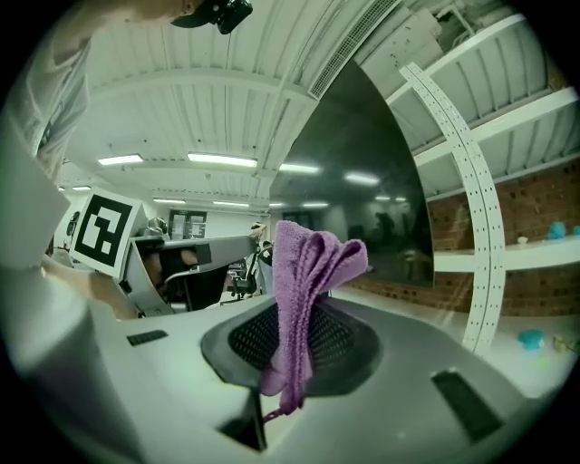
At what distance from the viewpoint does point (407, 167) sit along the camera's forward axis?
8.53 inches

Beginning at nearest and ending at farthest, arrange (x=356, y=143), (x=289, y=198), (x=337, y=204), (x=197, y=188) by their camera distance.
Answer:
(x=356, y=143) → (x=337, y=204) → (x=289, y=198) → (x=197, y=188)

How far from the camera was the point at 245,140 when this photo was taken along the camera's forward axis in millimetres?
2074

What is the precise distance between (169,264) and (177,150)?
3.35m

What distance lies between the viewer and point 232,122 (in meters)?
1.65

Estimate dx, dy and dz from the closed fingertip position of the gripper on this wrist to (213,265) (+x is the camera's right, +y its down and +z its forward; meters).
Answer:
(-0.076, -0.017, 0.019)

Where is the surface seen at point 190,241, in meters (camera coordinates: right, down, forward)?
(-0.100, 0.011, 0.113)

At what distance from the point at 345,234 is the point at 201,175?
4.02m

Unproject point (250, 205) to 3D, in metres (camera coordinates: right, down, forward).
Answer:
(-1.632, -0.905, 4.826)

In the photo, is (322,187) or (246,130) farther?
(246,130)

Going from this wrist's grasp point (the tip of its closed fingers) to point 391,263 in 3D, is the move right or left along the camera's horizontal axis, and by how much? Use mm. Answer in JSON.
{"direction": "right", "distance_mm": 223}

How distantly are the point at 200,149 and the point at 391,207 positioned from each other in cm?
314.6

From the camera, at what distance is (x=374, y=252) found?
0.31 metres

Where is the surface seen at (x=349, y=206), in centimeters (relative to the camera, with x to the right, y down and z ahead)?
(16.0, -7.0, 38.5)

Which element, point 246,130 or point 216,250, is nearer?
point 216,250

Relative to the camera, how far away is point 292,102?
1.39m

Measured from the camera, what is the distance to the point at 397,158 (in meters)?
0.23

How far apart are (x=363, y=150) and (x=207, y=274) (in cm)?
42.7

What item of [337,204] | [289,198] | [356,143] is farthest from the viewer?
[289,198]

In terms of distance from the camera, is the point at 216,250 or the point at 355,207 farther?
the point at 355,207

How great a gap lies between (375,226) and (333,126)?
1.255 feet

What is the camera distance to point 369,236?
324 millimetres

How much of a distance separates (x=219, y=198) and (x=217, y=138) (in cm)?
281.6

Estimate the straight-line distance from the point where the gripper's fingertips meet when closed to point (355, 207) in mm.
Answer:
333

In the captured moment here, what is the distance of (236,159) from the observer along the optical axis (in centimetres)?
201.4

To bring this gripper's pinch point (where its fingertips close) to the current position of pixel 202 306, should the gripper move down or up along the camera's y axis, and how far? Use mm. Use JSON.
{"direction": "down", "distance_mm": 43}

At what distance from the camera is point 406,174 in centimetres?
22.1
